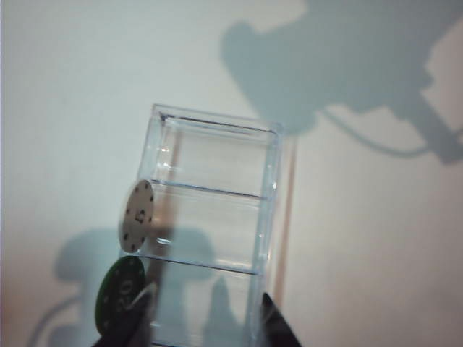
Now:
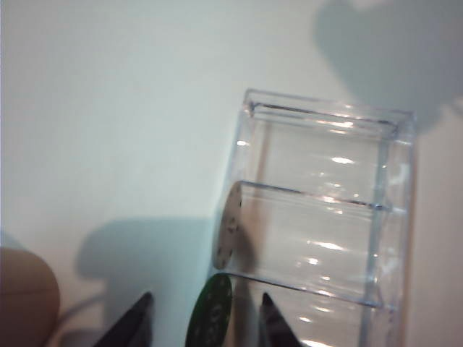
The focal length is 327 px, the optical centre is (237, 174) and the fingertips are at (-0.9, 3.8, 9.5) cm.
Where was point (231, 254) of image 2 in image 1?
[143, 240]
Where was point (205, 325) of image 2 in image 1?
[114, 296]
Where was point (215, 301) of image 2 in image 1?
[124, 277]
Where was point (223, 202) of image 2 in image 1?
[127, 196]
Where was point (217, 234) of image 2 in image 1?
[122, 222]
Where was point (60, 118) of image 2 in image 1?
out of view
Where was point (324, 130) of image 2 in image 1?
[224, 137]
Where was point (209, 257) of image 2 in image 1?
[118, 242]
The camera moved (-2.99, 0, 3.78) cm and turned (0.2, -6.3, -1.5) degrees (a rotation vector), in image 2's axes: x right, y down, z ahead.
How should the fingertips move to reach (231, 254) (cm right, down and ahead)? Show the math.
Match in image 1: (143, 240)
Lens distortion: small
With the camera's turn undone = (143, 240) rotated by (-0.2, 6.3, 1.5) degrees = (179, 238)
Disparity in x = 179 - 231 = -52 px
Pixels from centre = 179 - 237 = -58 px
Depth = (focal length × move right - pixels from centre × move ahead) / disparity = (327 × (-2.99) - (-58) × 3.78) / (-52) = (-977.73 - (-219.24)) / (-52) = -758.49 / (-52) = 14.6 cm
Right of the camera = (x - centre x) × depth / focal length = (231 - 237) × 14.6 / 327 = -0.3 cm
Down from the camera = (y - centre y) × depth / focal length = (254 - 174) × 14.6 / 327 = 3.6 cm
Offset = (right, down, depth) - fingertips = (-0.3, 3.6, 14.6) - (-0.9, 3.8, 9.5) = (0.6, -0.2, 5.1) cm
Between the fingers? no
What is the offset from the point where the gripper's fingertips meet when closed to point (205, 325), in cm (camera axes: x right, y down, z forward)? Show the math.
Match in image 1: (114, 296)
Lens distortion: small
With the camera's turn undone = (114, 296) rotated by (-0.2, 6.3, 1.5) degrees = (150, 290)
Disparity in x = 150 - 205 = -55 px
Pixels from centre = 150 - 237 = -87 px
Depth = (focal length × move right - pixels from centre × move ahead) / disparity = (327 × (-2.99) - (-87) × 3.78) / (-55) = (-977.73 - (-328.86)) / (-55) = -648.87 / (-55) = 11.8 cm
Right of the camera = (x - centre x) × depth / focal length = (205 - 237) × 11.8 / 327 = -1.2 cm
Down from the camera = (y - centre y) × depth / focal length = (325 - 174) × 11.8 / 327 = 5.4 cm
Offset = (right, down, depth) - fingertips = (-1.2, 5.4, 11.8) - (-0.9, 3.8, 9.5) = (-0.3, 1.6, 2.3) cm
Between the fingers? no
